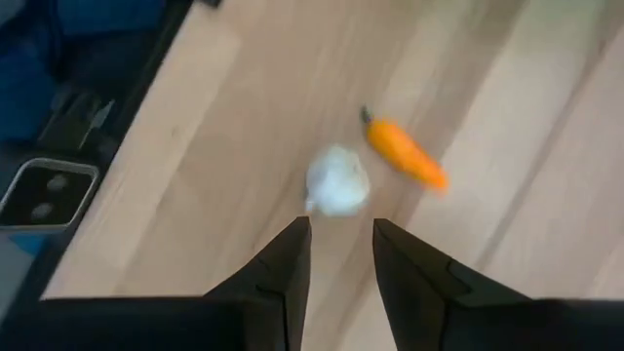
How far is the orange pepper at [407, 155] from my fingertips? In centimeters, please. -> 7.4 centimeters
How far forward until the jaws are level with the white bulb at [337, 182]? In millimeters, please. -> 61 millimeters
